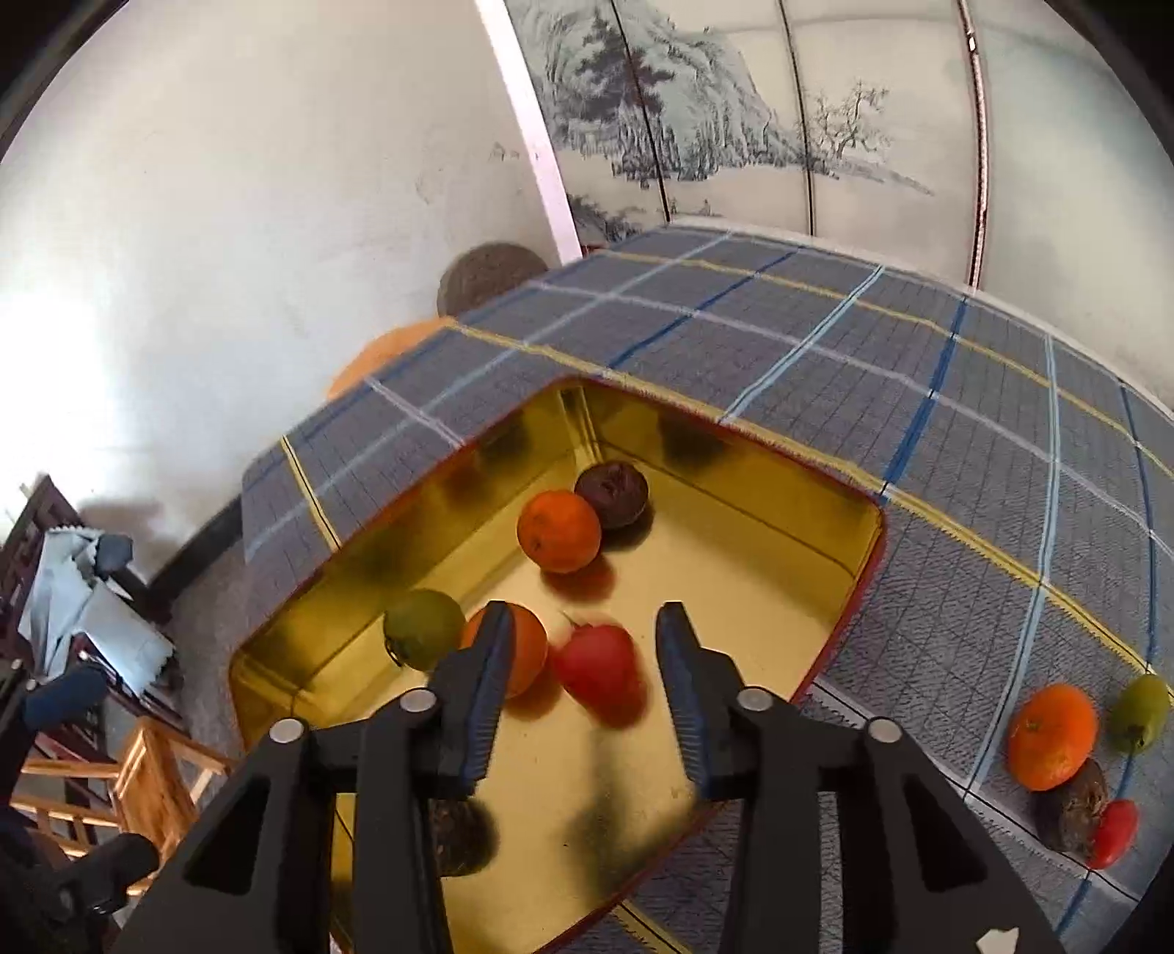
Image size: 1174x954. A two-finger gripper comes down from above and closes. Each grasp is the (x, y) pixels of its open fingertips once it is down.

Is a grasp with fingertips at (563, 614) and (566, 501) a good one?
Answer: Yes

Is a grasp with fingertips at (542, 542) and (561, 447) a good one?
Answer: No

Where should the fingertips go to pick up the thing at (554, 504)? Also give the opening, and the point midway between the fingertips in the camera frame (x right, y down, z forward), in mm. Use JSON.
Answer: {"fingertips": [[483, 564], [656, 531]], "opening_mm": 84, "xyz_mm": [-8, 23, 208]}

